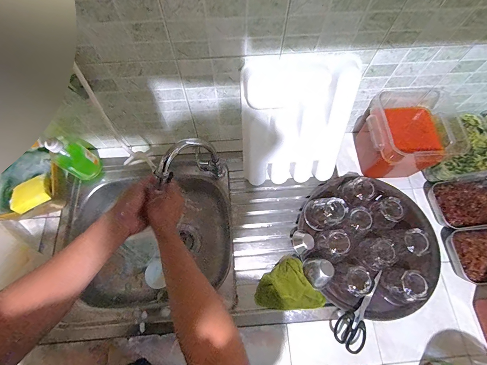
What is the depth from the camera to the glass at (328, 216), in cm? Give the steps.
Opposite edges: (302, 211), (348, 211)
Real size parallel to the image plane ~ 11.5 cm
Size in pixels = 348 - 302 = 46 px
Focal length ~ 260 px
Depth = focal length * real size / size in pixels = 260 * 11.5 / 46 = 65.0 cm
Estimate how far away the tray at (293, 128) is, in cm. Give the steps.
Opposite edges: (300, 54), (300, 182)
Real size parallel to the image plane ~ 29.7 cm
Size in pixels = 182 - 54 = 128 px
Depth = focal length * real size / size in pixels = 260 * 29.7 / 128 = 60.3 cm
